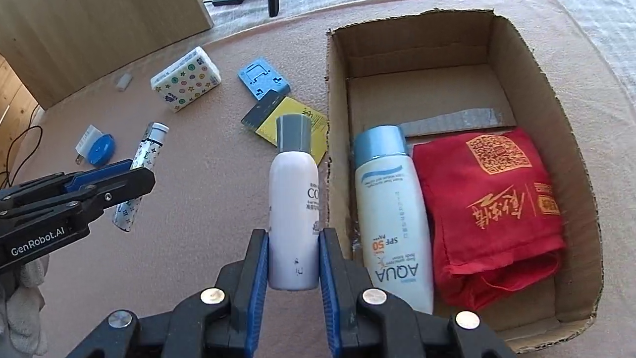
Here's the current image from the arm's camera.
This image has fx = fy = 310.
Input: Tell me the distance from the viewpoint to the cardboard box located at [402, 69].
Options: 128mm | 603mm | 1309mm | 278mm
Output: 278mm
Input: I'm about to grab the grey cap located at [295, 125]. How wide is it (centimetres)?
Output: 1.4cm
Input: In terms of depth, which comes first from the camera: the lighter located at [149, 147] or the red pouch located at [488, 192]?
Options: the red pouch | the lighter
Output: the red pouch
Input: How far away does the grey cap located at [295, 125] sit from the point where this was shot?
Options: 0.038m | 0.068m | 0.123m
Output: 0.123m
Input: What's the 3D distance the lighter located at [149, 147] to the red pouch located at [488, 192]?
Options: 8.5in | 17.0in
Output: 8.5in
